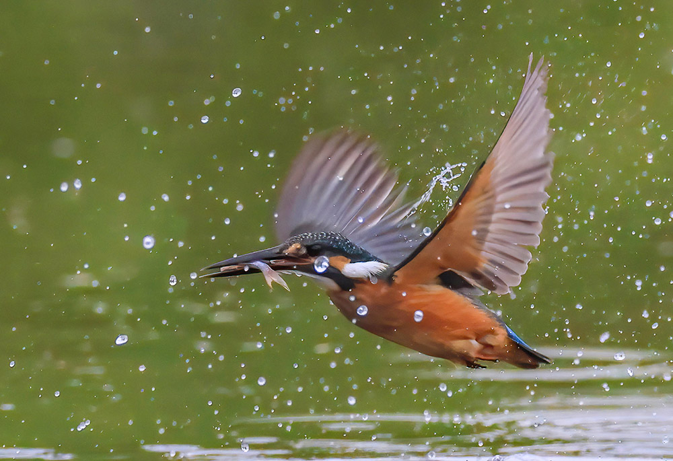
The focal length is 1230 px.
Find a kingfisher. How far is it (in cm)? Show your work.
Position in the image: (412, 264)
Opposite edges: (204, 269), (541, 223)
Apparent size = sqrt((541 - 204)**2 + (269 - 223)**2) = 340 px
Actual size ~ 14.5 cm
Depth = focal length * actual size / apparent size = 1230 * 14.5 / 340 = 52.5 cm
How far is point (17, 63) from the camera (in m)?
0.73
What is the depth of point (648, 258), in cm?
72.9
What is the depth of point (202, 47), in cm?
73.9
